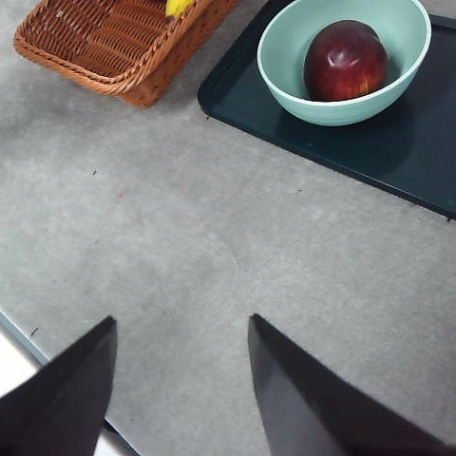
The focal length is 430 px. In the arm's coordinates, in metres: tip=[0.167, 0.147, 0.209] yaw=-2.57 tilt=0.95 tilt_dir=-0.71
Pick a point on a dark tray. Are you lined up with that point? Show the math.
Dark tray: at (414, 151)
Where the gripper would land, going straight down: (286, 412)
Offset right in the image ≈ 0.116 m
Offset up in the image ≈ 0.174 m
Image right, in the arm's axes = (cos(yaw), sin(yaw)) = (cos(-2.57), sin(-2.57)) = (-0.841, -0.541)
Image up, in the arm's axes = (-sin(yaw), cos(yaw)) = (0.541, -0.841)
Move = offset right * image right + offset up * image up = 0.116 * (-0.841, -0.541) + 0.174 * (0.541, -0.841) = (-0.003, -0.209) m
Target = tip + move = (0.167, 0.147) + (-0.003, -0.209) = (0.164, -0.062) m
Distance to move = sqrt((-0.003)^2 + (-0.209)^2) = 0.209 m
Lined up (within 0.02 m)? 0.209 >= 0.02, so no
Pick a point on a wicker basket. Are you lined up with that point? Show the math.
Wicker basket: at (114, 47)
Where the gripper would land, going straight down: (286, 412)
Offset right in the image ≈ -0.140 m
Offset up in the image ≈ 0.377 m
Image right, in the arm's axes = (cos(yaw), sin(yaw)) = (cos(-2.57), sin(-2.57)) = (-0.841, -0.541)
Image up, in the arm's axes = (-sin(yaw), cos(yaw)) = (0.541, -0.841)
Move = offset right * image right + offset up * image up = -0.140 * (-0.841, -0.541) + 0.377 * (0.541, -0.841) = (0.322, -0.241) m
Target = tip + move = (0.167, 0.147) + (0.322, -0.241) = (0.489, -0.094) m
Distance to move = sqrt(0.322^2 + (-0.241)^2) = 0.402 m
Lined up (within 0.02 m)? 0.402 >= 0.02, so no
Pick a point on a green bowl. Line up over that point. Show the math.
Green bowl: at (399, 21)
Where the gripper would land, going straight down: (286, 412)
Offset right in the image ≈ 0.122 m
Offset up in the image ≈ 0.260 m
Image right, in the arm's axes = (cos(yaw), sin(yaw)) = (cos(-2.57), sin(-2.57)) = (-0.841, -0.541)
Image up, in the arm's axes = (-sin(yaw), cos(yaw)) = (0.541, -0.841)
Move = offset right * image right + offset up * image up = 0.122 * (-0.841, -0.541) + 0.260 * (0.541, -0.841) = (0.038, -0.285) m
Target = tip + move = (0.167, 0.147) + (0.038, -0.285) = (0.205, -0.138) m
Distance to move = sqrt(0.038^2 + (-0.285)^2) = 0.288 m
Already lined up (within 0.02 m)? 0.288 >= 0.02, so no
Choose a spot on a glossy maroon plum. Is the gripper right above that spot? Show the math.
Glossy maroon plum: at (347, 59)
Where the gripper would land, going straight down: (286, 412)
Offset right in the image ≈ 0.078 m
Offset up in the image ≈ 0.220 m
Image right, in the arm's axes = (cos(yaw), sin(yaw)) = (cos(-2.57), sin(-2.57)) = (-0.841, -0.541)
Image up, in the arm's axes = (-sin(yaw), cos(yaw)) = (0.541, -0.841)
Move = offset right * image right + offset up * image up = 0.078 * (-0.841, -0.541) + 0.220 * (0.541, -0.841) = (0.053, -0.227) m
Target = tip + move = (0.167, 0.147) + (0.053, -0.227) = (0.220, -0.080) m
Distance to move = sqrt(0.053^2 + (-0.227)^2) = 0.233 m
Lined up (within 0.02 m)? 0.233 >= 0.02, so no
